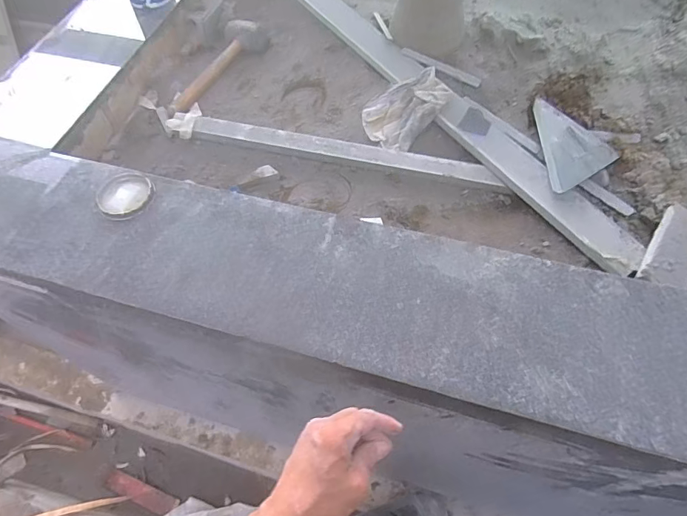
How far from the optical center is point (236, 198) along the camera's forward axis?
70.4 centimetres

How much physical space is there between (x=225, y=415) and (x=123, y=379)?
0.362 m

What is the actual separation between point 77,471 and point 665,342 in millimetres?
1970

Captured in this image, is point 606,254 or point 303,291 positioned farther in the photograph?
point 606,254

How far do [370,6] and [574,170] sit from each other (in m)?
0.705

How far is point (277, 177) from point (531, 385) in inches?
23.15

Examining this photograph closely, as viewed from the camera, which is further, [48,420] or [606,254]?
[48,420]

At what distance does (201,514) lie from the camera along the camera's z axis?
141.6 centimetres

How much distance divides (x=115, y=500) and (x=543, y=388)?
1641mm

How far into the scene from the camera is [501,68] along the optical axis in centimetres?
100.5

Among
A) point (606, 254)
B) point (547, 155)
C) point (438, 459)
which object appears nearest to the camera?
point (606, 254)

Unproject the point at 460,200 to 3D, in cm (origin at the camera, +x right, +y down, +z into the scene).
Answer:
(22.6, -11.1, 85.8)

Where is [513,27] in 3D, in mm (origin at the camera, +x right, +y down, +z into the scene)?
(395, -537, 1040)

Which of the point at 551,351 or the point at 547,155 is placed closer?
the point at 551,351

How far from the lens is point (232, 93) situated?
40.80 inches

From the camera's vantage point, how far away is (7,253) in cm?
66.7

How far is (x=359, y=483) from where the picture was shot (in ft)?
1.340

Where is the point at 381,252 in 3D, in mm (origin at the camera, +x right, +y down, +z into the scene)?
(55, -8, 645)

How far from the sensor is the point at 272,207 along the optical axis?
69.5 centimetres

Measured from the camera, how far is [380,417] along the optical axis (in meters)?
0.457

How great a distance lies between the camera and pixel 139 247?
66.4 centimetres

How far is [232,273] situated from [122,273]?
0.163 metres

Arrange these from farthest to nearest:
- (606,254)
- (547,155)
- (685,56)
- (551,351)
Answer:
(685,56)
(547,155)
(606,254)
(551,351)
